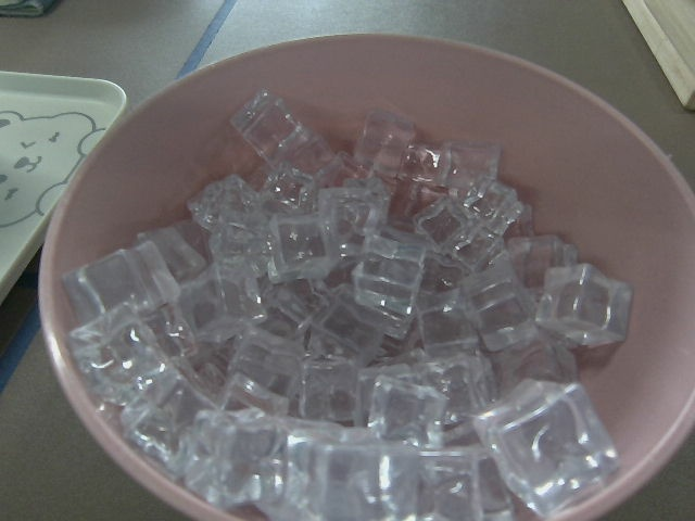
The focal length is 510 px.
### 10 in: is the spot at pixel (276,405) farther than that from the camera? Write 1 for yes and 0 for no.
0

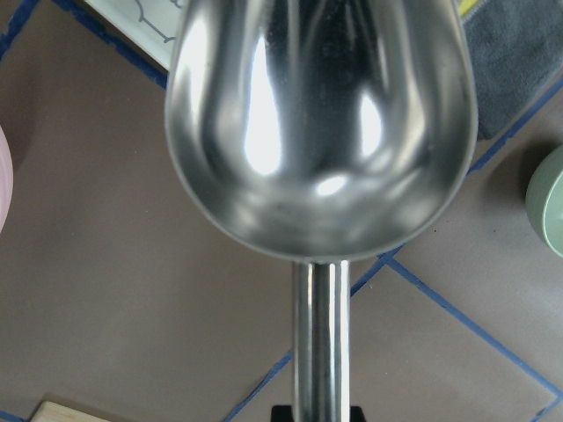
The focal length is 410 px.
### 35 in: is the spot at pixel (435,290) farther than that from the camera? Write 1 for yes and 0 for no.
0

